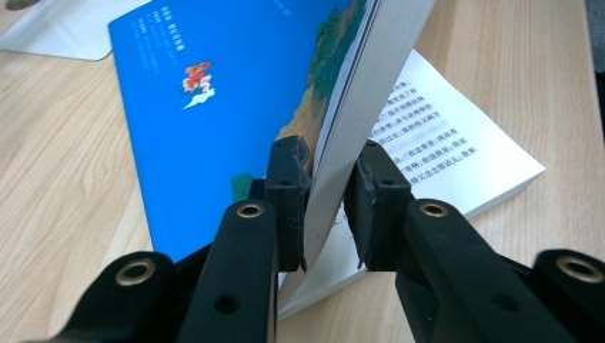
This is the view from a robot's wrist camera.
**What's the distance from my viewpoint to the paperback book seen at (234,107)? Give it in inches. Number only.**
7.3

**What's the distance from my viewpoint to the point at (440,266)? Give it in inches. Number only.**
2.2

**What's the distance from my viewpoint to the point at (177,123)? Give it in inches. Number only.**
7.5

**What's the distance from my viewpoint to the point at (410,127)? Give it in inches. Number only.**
6.8

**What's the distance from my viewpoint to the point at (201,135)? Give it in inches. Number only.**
7.1

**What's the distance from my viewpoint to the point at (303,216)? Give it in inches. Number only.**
3.3

